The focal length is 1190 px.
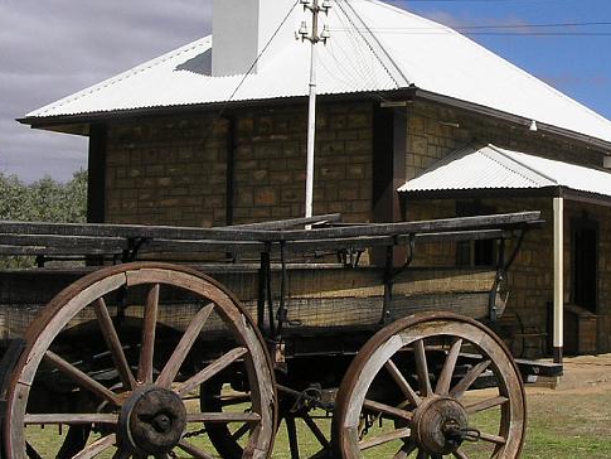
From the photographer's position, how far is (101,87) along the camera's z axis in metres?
20.8

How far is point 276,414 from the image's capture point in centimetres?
597

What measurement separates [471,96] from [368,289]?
11.8 meters

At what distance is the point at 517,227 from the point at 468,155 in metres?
11.3

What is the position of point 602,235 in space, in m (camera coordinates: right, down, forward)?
(5.59, 0.11, 22.21)

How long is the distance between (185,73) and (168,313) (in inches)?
581

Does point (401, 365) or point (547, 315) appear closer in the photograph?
point (401, 365)

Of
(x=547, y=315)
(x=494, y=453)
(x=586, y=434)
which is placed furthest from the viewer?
(x=547, y=315)

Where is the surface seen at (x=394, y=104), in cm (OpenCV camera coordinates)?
(125, -176, 1668)

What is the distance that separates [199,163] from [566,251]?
22.1 feet

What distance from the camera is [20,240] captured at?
540 cm

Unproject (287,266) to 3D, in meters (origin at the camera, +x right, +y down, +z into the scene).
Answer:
(-0.10, 0.20, 6.62)

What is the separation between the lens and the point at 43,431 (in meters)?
10.9

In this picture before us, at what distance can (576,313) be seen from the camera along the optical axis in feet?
69.0

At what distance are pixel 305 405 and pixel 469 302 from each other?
1.13 m

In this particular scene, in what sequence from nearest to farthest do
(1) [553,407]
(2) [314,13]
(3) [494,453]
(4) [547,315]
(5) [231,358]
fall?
(5) [231,358], (3) [494,453], (1) [553,407], (2) [314,13], (4) [547,315]

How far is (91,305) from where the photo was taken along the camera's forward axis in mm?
5409

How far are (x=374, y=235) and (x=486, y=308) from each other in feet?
3.52

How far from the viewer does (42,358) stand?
5.18 meters

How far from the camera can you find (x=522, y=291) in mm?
19928

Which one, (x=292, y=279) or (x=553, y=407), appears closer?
(x=292, y=279)

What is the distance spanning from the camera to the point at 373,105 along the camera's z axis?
674 inches

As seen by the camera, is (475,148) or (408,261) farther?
(475,148)
